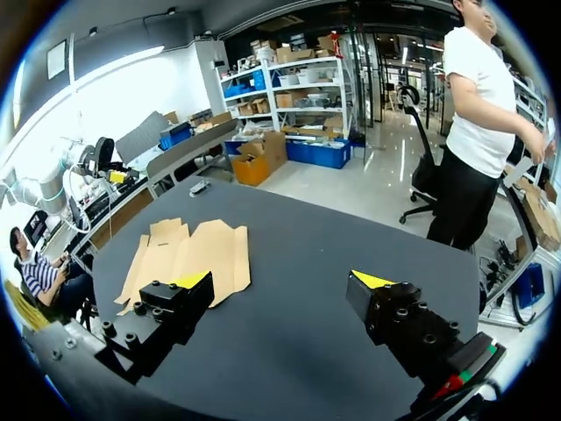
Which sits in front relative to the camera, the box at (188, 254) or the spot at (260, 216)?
The box at (188, 254)

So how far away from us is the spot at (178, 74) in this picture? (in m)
Approx. 2.374 meters

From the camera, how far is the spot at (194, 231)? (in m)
Approx. 0.509 meters

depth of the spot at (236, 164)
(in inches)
Approx. 83.9 inches

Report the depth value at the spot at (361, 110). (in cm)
Approx. 194.3 centimeters

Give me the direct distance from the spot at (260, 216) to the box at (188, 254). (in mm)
Approx. 227 millimeters

